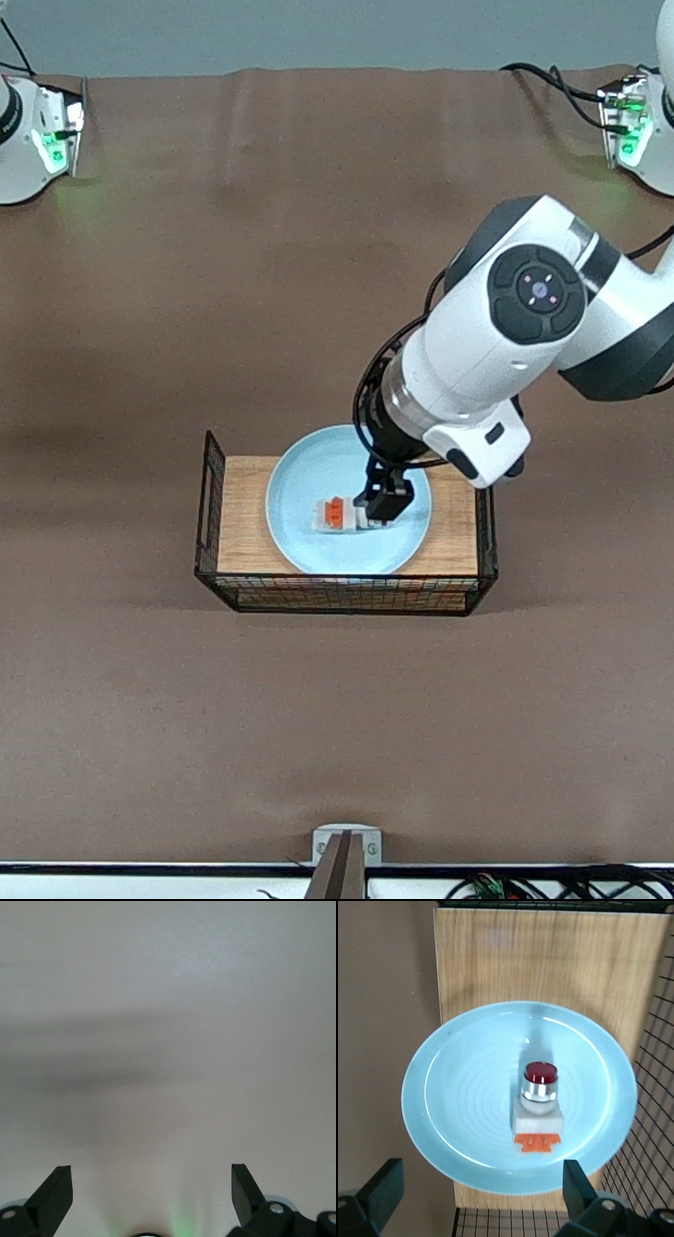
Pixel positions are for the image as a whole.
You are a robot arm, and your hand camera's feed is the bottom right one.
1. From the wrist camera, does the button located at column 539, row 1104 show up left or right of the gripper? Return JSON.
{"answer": "right"}
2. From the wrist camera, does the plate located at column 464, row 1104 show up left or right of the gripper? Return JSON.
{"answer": "left"}
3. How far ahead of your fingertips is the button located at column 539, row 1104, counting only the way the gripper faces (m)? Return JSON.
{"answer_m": 0.042}
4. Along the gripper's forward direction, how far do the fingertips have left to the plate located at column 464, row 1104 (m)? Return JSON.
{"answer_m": 0.077}
